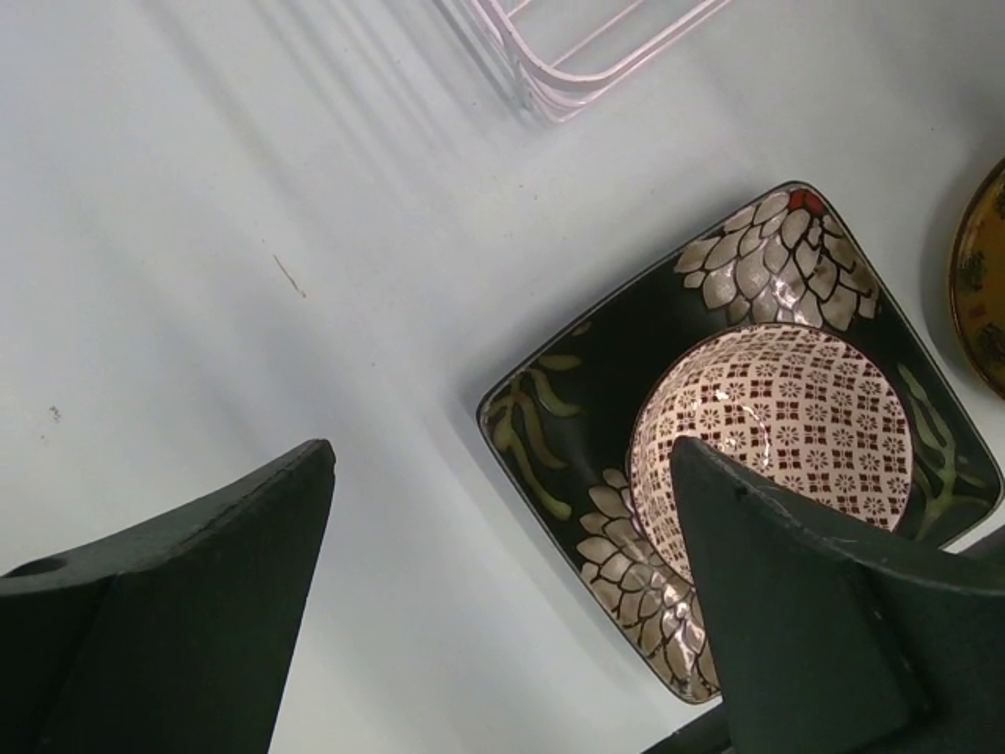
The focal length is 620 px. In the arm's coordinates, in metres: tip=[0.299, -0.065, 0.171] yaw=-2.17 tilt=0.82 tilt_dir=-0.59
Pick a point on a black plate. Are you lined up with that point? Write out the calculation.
Black plate: pixel (550, 426)
Where the gripper would land if lowered straight down: (505, 402)
Offset right in the image ≈ 0.021 m
Offset up in the image ≈ -0.013 m
Image right, in the arm's axes = (cos(yaw), sin(yaw)) = (cos(-2.17), sin(-2.17)) = (-0.564, -0.826)
Image up, in the arm's axes = (-sin(yaw), cos(yaw)) = (0.826, -0.564)
Move = offset right * image right + offset up * image up = 0.021 * (-0.564, -0.826) + (-0.013) * (0.826, -0.564) = (-0.023, -0.010) m
Target = tip + move = (0.299, -0.065) + (-0.023, -0.010) = (0.276, -0.075) m
Length of the move = sqrt((-0.023)^2 + (-0.010)^2) = 0.025 m
Lined up (within 0.02 m)? 0.025 >= 0.02, so no
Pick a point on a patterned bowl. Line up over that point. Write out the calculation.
Patterned bowl: pixel (778, 415)
Where the gripper would land if lowered straight down: (505, 402)
Offset right in the image ≈ 0.126 m
Offset up in the image ≈ -0.006 m
Image right, in the arm's axes = (cos(yaw), sin(yaw)) = (cos(-2.17), sin(-2.17)) = (-0.564, -0.826)
Image up, in the arm's axes = (-sin(yaw), cos(yaw)) = (0.826, -0.564)
Move = offset right * image right + offset up * image up = 0.126 * (-0.564, -0.826) + (-0.006) * (0.826, -0.564) = (-0.076, -0.101) m
Target = tip + move = (0.299, -0.065) + (-0.076, -0.101) = (0.223, -0.166) m
Length of the move = sqrt((-0.076)^2 + (-0.101)^2) = 0.126 m
Lined up before the move (within 0.02 m)? 0.126 >= 0.02, so no
